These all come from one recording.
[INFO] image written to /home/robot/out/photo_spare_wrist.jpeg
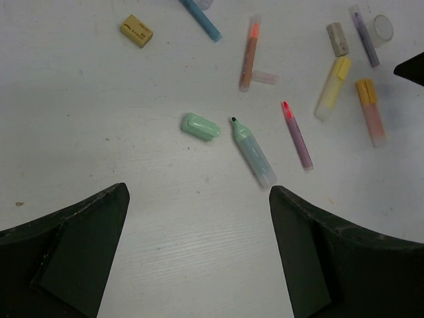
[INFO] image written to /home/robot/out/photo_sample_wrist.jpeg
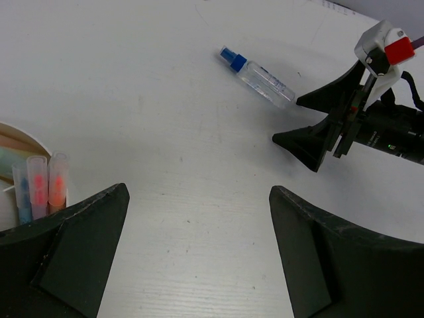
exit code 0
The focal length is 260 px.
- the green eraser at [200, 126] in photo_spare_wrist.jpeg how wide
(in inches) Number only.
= 1.0
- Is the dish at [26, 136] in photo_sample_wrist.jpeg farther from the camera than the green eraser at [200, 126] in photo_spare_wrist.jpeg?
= No.
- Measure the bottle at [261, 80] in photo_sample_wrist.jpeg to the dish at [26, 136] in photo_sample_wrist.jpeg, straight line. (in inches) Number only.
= 12.1
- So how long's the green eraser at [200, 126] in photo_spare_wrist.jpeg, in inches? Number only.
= 2.0
